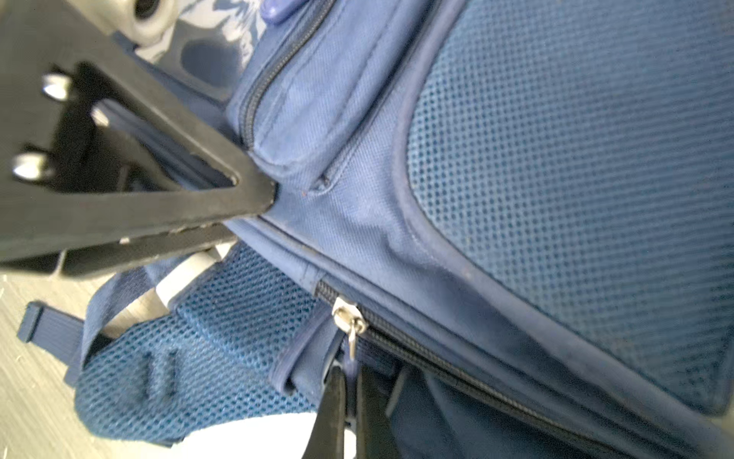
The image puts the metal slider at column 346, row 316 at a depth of 91mm.
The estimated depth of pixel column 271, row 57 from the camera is 98mm.
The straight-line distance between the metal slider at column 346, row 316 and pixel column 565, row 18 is 103mm.
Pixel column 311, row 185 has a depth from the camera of 89mm.
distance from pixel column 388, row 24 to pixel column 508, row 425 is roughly 135mm
